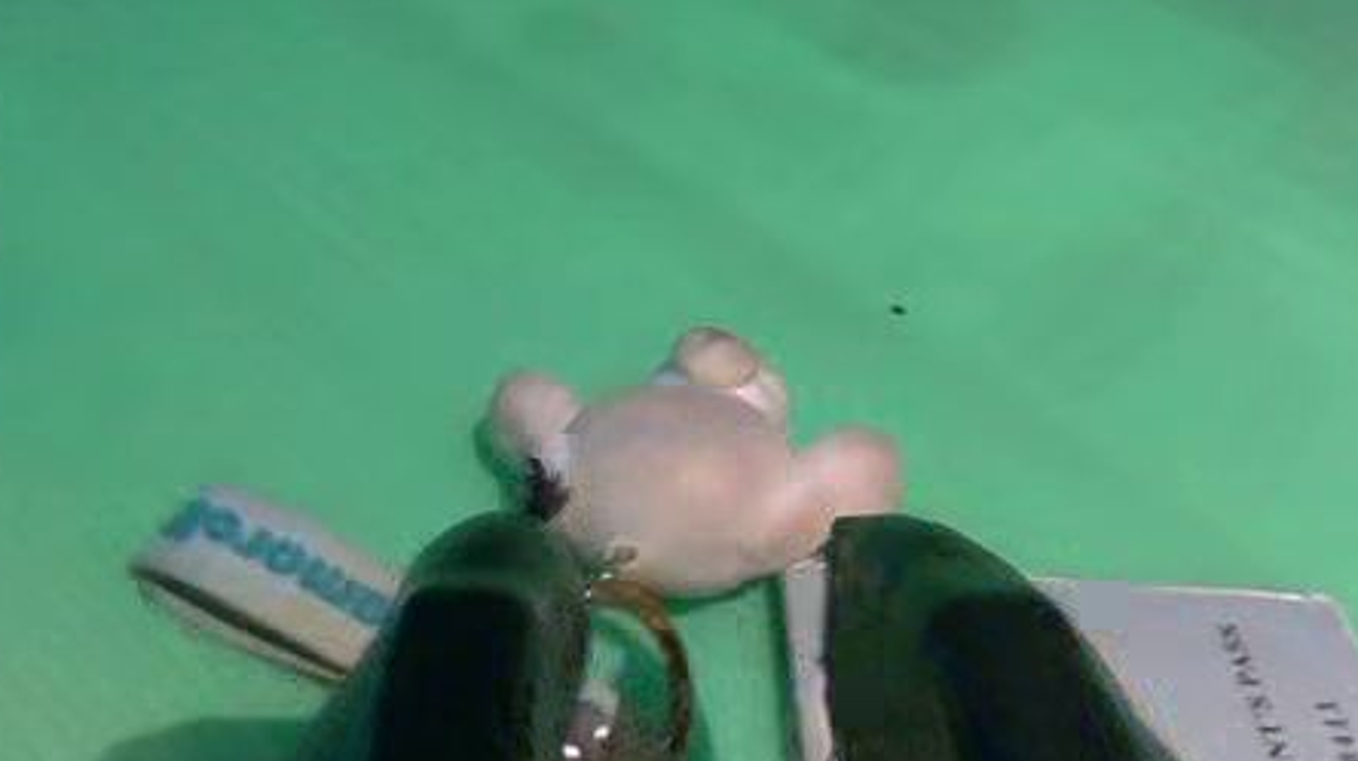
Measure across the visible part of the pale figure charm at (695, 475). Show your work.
True size ≈ 3.2 cm
Opposite edges: (666, 361), (726, 595)
Size in pixels = √((726 − 666)² + (595 − 361)²) = 242 px
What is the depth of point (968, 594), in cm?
8.2
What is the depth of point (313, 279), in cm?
19.1
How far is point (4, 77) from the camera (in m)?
0.216
